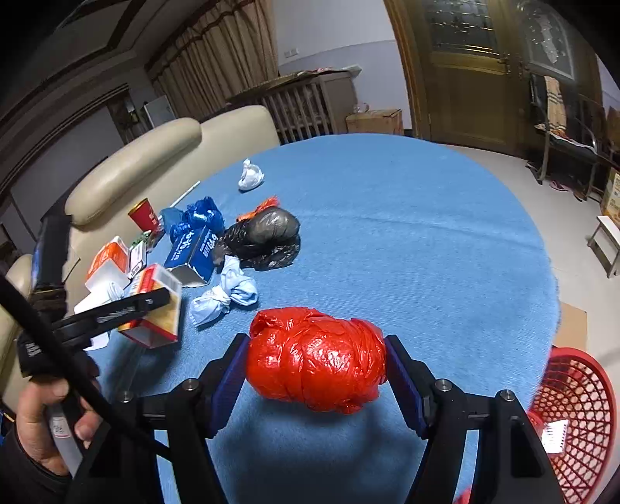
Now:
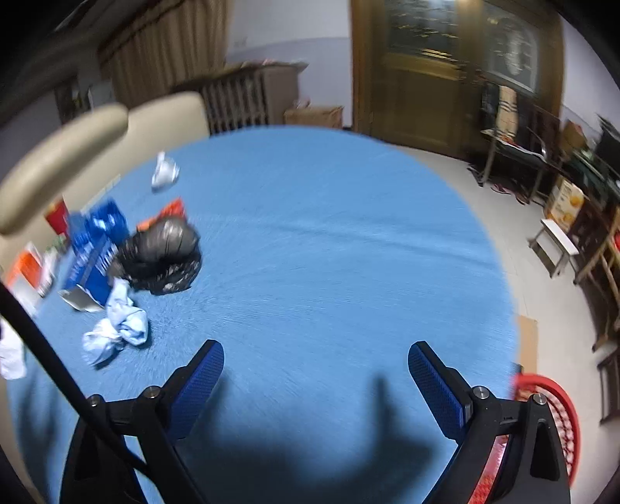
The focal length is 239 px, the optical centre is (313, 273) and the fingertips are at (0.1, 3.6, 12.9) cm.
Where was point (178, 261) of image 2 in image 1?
[282, 243]
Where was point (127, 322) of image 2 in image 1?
[239, 287]
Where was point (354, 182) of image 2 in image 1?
[418, 180]
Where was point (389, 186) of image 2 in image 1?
[447, 183]
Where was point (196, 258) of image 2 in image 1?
[296, 241]
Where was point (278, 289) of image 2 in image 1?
[367, 264]
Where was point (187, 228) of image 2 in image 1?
[291, 216]
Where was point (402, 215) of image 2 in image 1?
[462, 207]
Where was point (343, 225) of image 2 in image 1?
[415, 216]
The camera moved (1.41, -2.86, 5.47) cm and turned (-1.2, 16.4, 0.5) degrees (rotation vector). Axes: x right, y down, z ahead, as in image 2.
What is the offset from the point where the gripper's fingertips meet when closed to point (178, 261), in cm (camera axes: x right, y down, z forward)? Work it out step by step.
Same point in image 1: (282, 243)
Lens distortion: too large to triangulate
Depth ≈ 19.4 cm
Right of the camera ≈ -12.3 cm
Down from the camera ≈ -1.1 cm
From the fingertips = (right, down, depth) - fingertips = (-12.3, -1.1, 19.4) - (0.1, 3.6, 12.9) = (-12.4, -4.7, 6.5) cm
Would closing now pinch that exact spot? no
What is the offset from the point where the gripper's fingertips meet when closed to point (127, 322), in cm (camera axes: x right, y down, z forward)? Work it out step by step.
Same point in image 1: (239, 287)
Lens distortion: too large to triangulate
Depth ≈ 14.4 cm
Right of the camera ≈ -14.7 cm
Down from the camera ≈ 3.9 cm
From the fingertips = (right, down, depth) - fingertips = (-14.7, 3.9, 14.4) - (0.1, 3.6, 12.9) = (-14.8, 0.3, 1.5) cm
Would closing now pinch that exact spot? no
